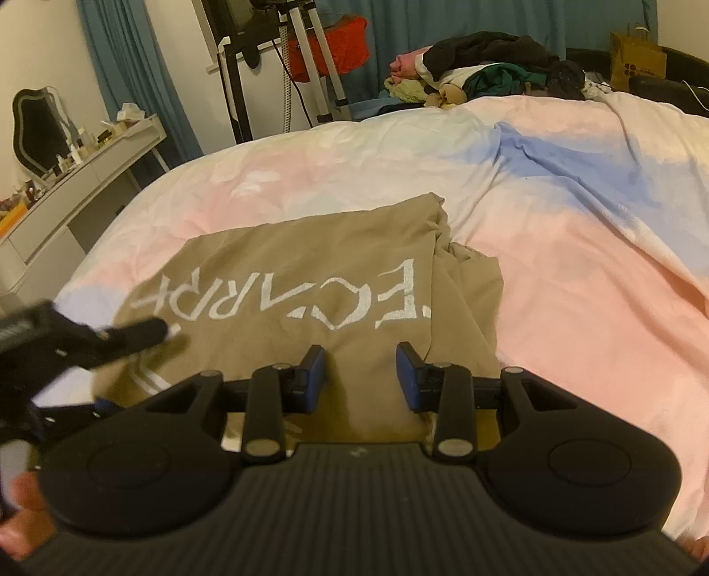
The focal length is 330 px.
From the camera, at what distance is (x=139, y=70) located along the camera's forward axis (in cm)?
121.2

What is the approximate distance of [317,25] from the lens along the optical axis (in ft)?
2.970

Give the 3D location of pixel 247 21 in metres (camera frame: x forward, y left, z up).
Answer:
(1.264, 0.597, 1.336)

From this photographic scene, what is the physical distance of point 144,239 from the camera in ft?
1.338

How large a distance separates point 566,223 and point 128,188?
210.9 centimetres

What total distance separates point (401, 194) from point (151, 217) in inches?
15.80

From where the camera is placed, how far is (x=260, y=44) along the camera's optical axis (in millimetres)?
1273

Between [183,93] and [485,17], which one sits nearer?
[485,17]

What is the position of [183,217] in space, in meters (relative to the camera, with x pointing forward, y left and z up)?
(0.417, 0.254, 0.083)

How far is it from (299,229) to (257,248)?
0.034 m

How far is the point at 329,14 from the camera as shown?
1.076m

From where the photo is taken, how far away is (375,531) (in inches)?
1.54

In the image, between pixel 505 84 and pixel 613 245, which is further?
pixel 505 84

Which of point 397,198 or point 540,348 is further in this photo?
point 397,198

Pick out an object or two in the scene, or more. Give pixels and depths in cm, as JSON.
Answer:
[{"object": "garment", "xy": [283, 265], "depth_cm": 20.7}, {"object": "white dresser", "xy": [88, 173], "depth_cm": 97.2}, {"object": "bed", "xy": [575, 248], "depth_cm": 23.2}]

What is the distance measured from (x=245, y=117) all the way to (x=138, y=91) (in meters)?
0.952

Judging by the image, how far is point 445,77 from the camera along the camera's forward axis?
95.8cm

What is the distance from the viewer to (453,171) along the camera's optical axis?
1.154 ft
